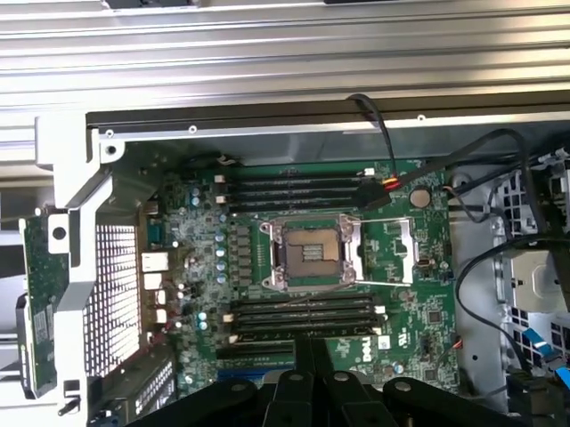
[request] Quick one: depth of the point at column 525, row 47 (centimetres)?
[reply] 38.4 centimetres.
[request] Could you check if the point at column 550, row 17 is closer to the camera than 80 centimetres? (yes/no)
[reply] Yes.
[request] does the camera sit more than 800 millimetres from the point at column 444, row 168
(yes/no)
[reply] No.
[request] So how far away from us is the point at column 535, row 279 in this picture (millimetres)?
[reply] 275 millimetres.
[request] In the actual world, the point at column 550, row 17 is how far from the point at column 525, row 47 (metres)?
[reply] 0.044 metres.
